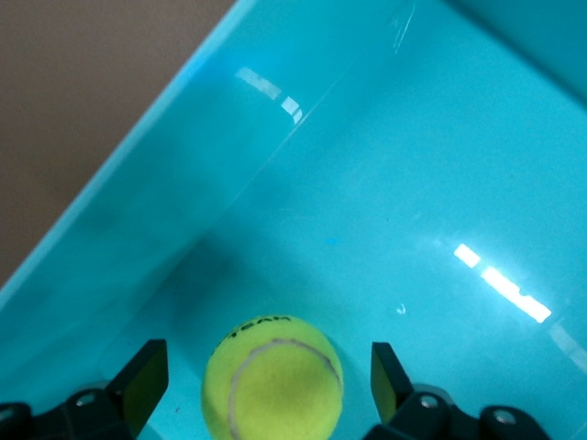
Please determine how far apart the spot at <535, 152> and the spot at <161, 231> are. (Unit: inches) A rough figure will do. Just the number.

8

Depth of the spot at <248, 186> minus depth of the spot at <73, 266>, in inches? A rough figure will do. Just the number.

3

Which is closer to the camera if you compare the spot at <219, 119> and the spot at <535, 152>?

spot at <219, 119>

